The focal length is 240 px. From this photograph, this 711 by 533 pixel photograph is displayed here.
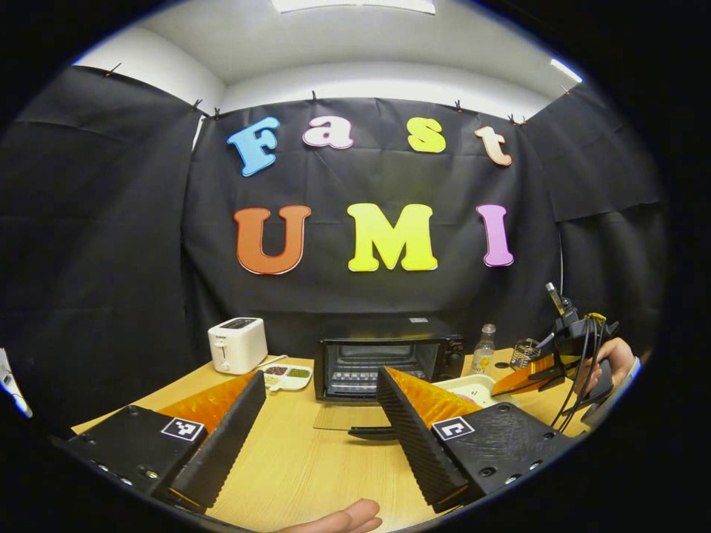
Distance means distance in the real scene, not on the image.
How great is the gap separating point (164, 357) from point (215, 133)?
1212mm

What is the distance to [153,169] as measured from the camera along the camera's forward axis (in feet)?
1.982

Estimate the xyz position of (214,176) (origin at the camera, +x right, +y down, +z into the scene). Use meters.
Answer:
(-0.611, -0.465, 0.846)

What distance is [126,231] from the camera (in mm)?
521

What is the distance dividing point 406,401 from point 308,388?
542 mm

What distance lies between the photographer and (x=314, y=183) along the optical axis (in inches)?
35.30

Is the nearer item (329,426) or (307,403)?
(329,426)

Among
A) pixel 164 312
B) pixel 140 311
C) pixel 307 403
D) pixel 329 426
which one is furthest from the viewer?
pixel 164 312

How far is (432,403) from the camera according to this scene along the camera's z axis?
0.093 m

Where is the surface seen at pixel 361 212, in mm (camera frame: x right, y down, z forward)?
(27, -230, 876)

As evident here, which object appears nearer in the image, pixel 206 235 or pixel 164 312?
pixel 164 312

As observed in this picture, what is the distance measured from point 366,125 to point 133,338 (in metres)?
1.392

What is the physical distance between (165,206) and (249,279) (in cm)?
50.8

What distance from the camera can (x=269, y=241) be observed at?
861 mm

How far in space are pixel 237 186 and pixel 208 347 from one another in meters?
0.830

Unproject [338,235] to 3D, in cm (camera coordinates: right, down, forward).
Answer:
(-6.3, -12.9, 86.5)

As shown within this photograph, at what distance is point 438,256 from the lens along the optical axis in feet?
2.841

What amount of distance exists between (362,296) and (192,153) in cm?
107.8

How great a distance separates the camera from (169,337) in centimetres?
68.5

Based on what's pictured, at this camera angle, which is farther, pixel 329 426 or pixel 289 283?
pixel 289 283

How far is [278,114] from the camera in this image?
2.997ft

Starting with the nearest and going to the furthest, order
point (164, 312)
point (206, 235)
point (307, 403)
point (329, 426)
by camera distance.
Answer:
1. point (329, 426)
2. point (307, 403)
3. point (164, 312)
4. point (206, 235)

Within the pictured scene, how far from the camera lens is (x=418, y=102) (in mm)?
934
